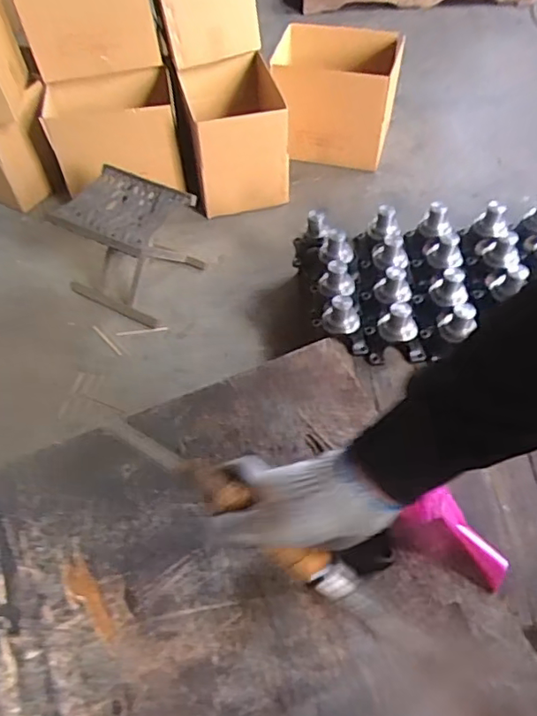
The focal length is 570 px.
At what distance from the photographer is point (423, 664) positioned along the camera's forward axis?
0.628 m

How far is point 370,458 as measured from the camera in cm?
36.7

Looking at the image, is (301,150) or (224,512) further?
(301,150)

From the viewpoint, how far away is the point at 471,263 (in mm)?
1428

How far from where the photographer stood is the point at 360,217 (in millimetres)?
1765

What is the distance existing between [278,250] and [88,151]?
2.069 feet

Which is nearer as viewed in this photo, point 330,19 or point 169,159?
point 169,159

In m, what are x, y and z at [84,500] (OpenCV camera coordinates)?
(-0.245, 0.190, 0.758)

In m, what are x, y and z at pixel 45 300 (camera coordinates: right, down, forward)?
(-0.614, -0.159, 1.571)

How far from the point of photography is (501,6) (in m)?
2.141

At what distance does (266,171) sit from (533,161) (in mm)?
853

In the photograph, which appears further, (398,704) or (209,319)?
(209,319)

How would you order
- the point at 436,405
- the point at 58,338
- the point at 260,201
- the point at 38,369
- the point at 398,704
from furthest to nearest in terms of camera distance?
the point at 260,201 > the point at 58,338 > the point at 38,369 > the point at 398,704 > the point at 436,405

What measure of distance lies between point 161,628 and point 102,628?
0.227 ft

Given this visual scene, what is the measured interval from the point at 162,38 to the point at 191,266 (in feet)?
2.358

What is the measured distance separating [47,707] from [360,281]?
1.119 m

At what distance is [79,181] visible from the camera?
1784 mm

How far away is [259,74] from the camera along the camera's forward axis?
1.680 m

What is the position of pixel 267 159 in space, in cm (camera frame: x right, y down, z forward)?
(-0.4, -57.6, 165.7)

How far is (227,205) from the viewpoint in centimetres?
179.4

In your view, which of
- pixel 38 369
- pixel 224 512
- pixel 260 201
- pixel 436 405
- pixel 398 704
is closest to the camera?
pixel 436 405

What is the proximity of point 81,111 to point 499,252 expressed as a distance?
3.846ft

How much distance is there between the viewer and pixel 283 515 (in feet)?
1.291
